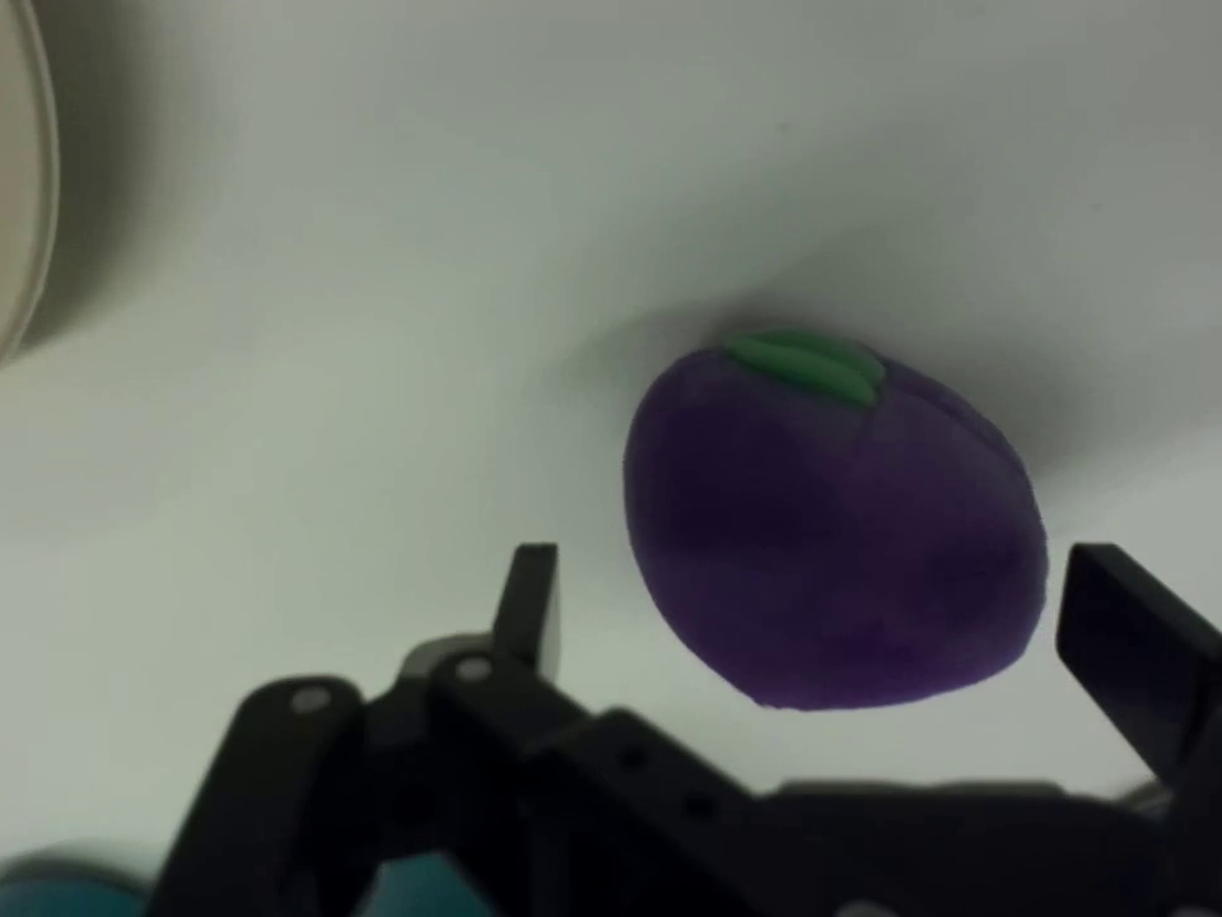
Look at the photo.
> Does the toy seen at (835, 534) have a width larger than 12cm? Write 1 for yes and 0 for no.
0
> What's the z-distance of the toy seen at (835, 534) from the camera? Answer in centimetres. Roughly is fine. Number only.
16
